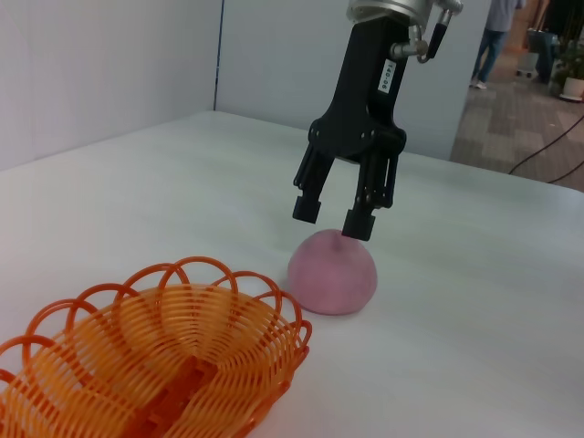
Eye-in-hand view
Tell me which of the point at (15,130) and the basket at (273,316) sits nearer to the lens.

the basket at (273,316)

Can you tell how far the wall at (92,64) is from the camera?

0.582 metres

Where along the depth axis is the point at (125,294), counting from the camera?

0.291 metres

